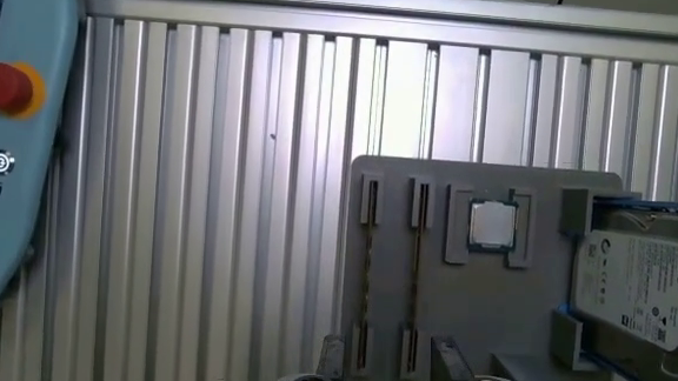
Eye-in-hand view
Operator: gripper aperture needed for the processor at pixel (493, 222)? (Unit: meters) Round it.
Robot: 0.03 meters.
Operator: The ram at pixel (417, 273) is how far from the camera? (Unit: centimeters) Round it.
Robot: 35 centimeters.
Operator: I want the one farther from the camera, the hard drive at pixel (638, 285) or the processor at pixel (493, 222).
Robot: The processor.
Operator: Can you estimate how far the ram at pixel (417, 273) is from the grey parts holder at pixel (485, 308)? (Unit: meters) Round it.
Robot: 0.06 meters.
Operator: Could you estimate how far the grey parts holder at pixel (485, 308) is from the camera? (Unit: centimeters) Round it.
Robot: 35 centimeters.
